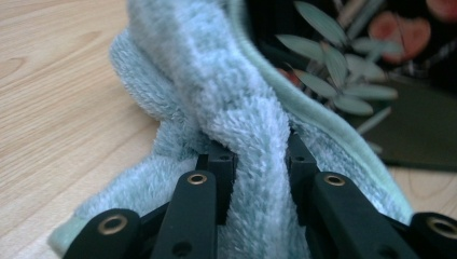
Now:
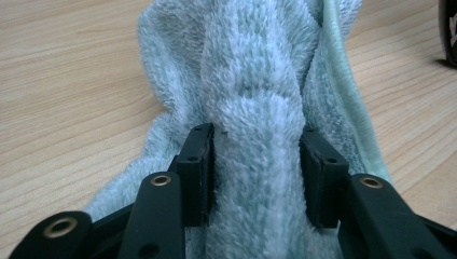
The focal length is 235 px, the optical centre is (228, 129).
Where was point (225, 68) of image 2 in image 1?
moved
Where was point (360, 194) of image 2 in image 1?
on the gripper
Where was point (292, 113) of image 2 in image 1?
moved
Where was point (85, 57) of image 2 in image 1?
out of view
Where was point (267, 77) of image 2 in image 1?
moved
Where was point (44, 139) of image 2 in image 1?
out of view
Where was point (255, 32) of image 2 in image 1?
moved
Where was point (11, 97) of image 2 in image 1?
out of view
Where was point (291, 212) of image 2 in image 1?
moved
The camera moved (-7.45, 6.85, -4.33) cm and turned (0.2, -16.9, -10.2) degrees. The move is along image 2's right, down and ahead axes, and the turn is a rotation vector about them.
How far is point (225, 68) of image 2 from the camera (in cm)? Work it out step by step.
Match in image 1: it moved, so can't triangulate
Depth ~ 8.0 cm
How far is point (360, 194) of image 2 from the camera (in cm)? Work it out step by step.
Match in image 1: it moves with the camera, so can't triangulate
Depth ~ 5.8 cm
